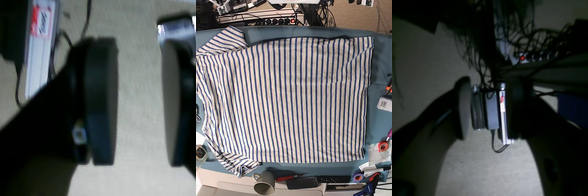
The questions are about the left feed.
sensor-to-spot at pixel (x=154, y=170) distance: 0.949 metres
the spot at pixel (x=167, y=187) depth: 0.964 metres
viewer distance to the spot at pixel (x=138, y=190): 0.992 metres
